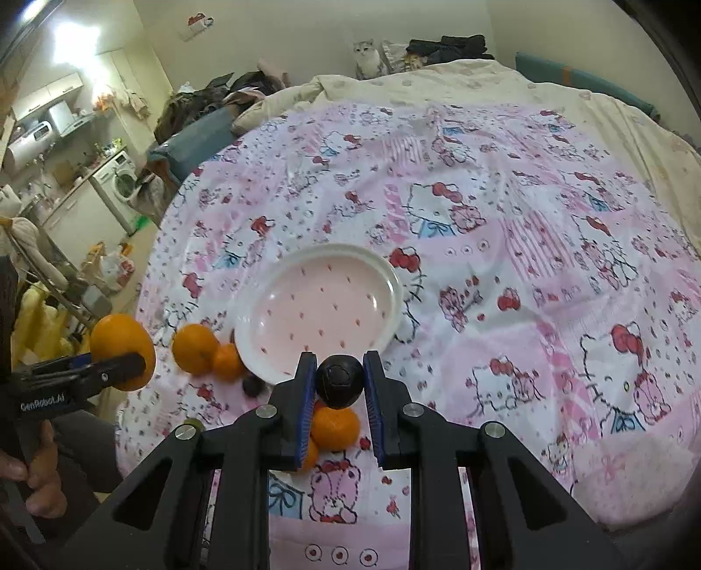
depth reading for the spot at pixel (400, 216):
38.3 cm
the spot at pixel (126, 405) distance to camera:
26.9 cm
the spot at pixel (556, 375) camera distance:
18.5 cm
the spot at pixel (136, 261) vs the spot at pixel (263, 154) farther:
the spot at pixel (136, 261)
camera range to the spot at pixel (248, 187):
54.5 cm
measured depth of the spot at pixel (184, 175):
52.5 cm
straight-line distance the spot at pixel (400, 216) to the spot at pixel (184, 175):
51.0 cm
